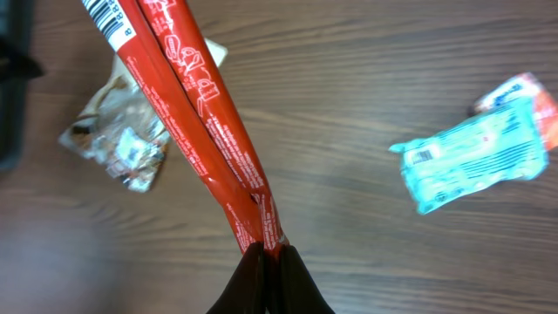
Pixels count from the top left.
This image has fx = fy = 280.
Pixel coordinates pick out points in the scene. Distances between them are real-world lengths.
The distance from the spot at (x=31, y=127) to the spot at (x=535, y=31) is 70.7 cm.
The z-distance from the camera to the spot at (x=342, y=242) is 33.1 cm.
A string stretched from the spot at (x=342, y=242) to the spot at (x=145, y=18) would measure 31.2 cm.
